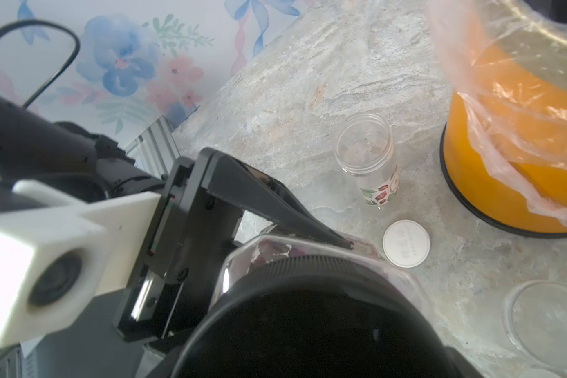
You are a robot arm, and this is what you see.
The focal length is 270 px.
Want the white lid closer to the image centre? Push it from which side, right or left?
right
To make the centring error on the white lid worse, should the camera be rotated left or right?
left
